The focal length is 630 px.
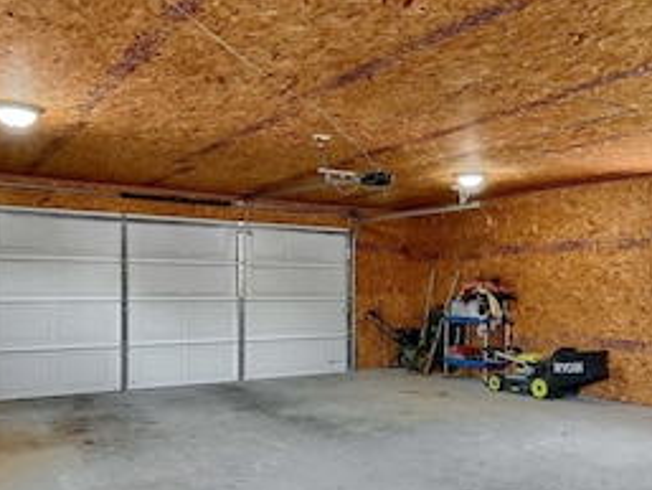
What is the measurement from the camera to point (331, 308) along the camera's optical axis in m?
10.0

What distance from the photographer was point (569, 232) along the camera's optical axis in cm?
796

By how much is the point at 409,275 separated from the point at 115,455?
21.9ft

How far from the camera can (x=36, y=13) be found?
10.8ft

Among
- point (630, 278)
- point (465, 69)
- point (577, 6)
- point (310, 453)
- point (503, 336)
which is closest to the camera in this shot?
point (577, 6)

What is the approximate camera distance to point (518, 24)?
320 centimetres

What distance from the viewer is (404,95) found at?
173 inches

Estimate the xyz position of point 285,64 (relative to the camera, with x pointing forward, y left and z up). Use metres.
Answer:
(3.87, 0.22, 1.05)

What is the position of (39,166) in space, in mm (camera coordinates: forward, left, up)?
(7383, 3112, 828)

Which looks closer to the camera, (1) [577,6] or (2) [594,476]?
(1) [577,6]

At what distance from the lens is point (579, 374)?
7.20 meters

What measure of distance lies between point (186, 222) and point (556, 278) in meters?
5.08

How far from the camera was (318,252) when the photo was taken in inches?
393

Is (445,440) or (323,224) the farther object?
(323,224)

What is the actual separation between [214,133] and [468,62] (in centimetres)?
255

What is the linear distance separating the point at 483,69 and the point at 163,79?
202cm

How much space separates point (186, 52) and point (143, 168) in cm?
382

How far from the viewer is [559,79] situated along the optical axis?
4028 mm

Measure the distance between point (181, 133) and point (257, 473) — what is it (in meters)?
2.92

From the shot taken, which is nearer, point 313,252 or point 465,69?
point 465,69

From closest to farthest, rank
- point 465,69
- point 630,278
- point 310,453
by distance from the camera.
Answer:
point 465,69, point 310,453, point 630,278

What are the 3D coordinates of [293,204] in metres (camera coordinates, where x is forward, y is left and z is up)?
(9.73, 0.45, 0.57)

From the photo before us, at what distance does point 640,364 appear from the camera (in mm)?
6993
